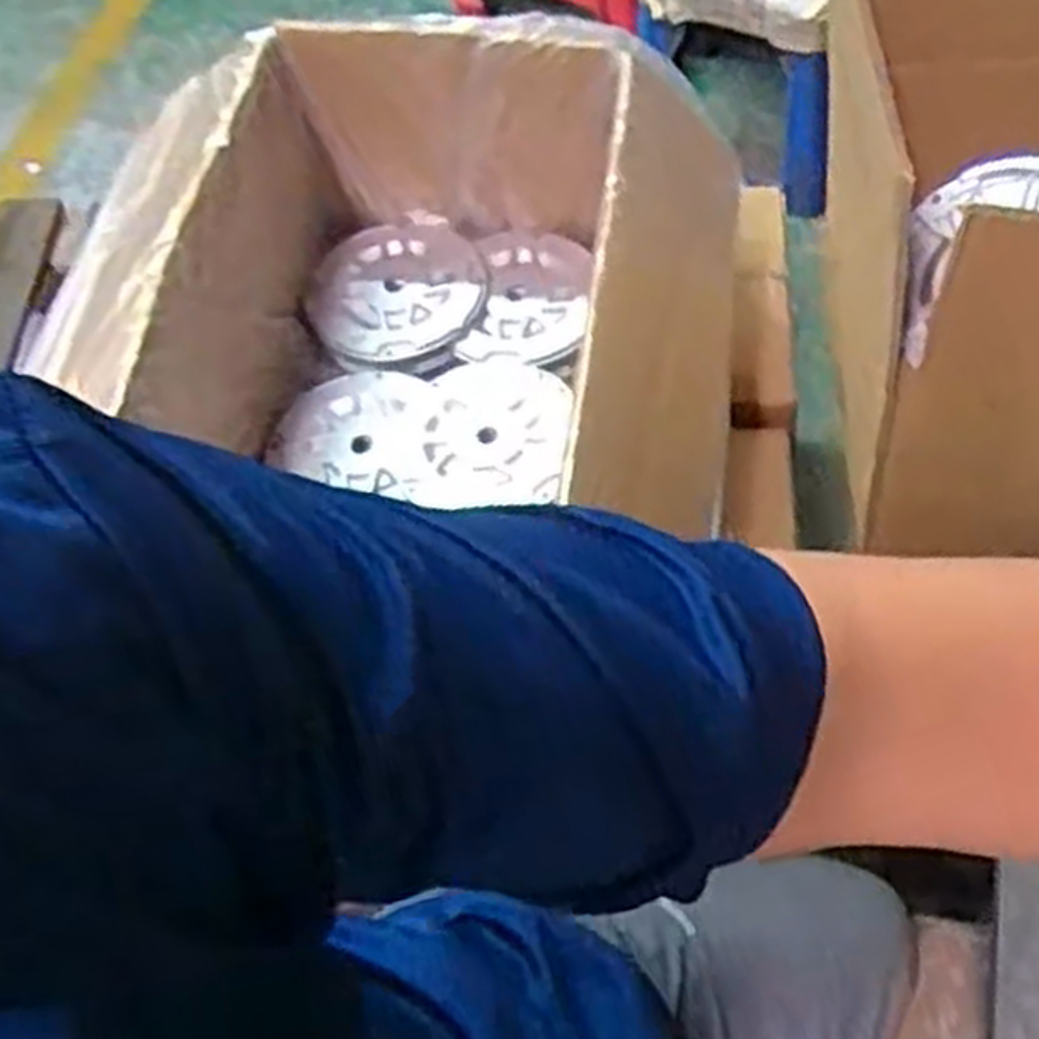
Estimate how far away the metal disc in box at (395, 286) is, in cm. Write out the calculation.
Edges: (305, 297), (486, 297)
Real size: about 14.2 cm
Apparent size = 486 - 305 = 181 px
Focal length: about 1290 px
Distance from the camera = focal length * real size / apparent size = 1290 * 14.2 / 181 = 101.2 cm
